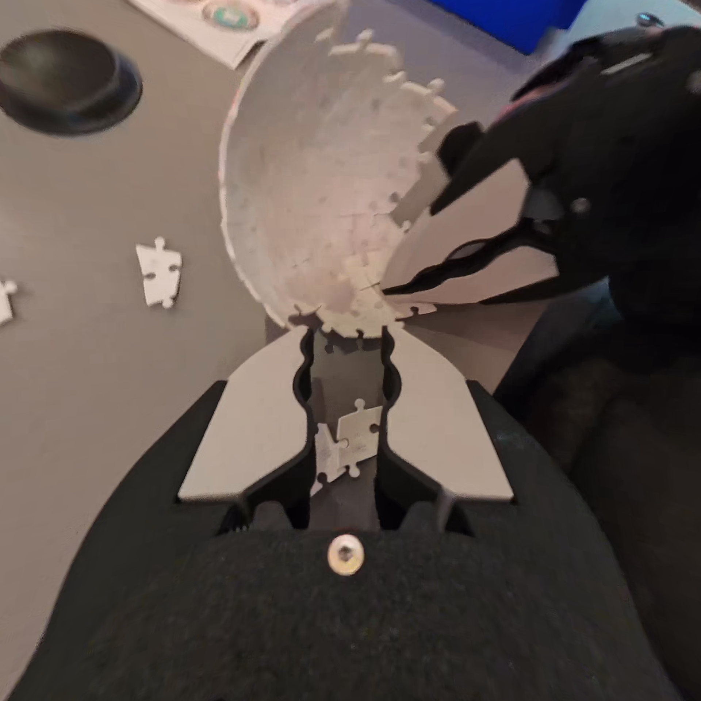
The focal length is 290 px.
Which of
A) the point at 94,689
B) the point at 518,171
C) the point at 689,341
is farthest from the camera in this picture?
the point at 689,341

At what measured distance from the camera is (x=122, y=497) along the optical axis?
6.1 cm

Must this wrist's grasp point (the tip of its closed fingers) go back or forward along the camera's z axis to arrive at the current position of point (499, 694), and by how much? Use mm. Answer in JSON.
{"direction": "back", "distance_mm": 107}

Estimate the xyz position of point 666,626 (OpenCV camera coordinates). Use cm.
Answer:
(15.4, 13.4, 14.3)

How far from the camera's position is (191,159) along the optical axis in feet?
0.678

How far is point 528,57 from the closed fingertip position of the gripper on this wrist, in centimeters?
35.2

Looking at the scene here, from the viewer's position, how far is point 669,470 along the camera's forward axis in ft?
0.613

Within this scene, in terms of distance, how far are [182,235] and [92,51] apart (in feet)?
0.500

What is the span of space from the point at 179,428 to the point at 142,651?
4.5cm

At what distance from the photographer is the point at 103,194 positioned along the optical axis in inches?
7.52

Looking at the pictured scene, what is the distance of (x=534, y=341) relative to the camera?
31.3 centimetres

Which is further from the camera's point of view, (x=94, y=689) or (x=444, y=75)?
(x=444, y=75)

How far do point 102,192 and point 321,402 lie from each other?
19.8 cm

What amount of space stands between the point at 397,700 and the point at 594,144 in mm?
167

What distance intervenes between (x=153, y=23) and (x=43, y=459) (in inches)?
12.92

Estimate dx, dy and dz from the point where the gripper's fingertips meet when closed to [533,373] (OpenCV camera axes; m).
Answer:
(0.195, 0.034, 0.168)

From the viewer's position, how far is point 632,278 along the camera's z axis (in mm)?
224

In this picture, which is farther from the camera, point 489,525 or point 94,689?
point 489,525

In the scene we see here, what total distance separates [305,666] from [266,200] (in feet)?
0.495

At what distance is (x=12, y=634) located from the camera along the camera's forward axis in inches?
5.07

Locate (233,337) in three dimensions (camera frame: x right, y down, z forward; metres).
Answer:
(-0.071, -0.008, 0.177)

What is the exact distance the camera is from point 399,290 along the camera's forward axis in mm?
183

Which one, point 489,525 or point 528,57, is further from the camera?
point 528,57

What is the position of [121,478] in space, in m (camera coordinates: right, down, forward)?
(-0.117, 0.065, 0.150)

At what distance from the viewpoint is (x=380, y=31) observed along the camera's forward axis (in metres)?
0.267

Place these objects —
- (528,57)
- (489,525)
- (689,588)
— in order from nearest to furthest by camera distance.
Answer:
1. (489,525)
2. (689,588)
3. (528,57)

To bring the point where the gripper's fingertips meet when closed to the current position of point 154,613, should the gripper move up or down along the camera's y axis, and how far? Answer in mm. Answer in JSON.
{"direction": "down", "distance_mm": 48}
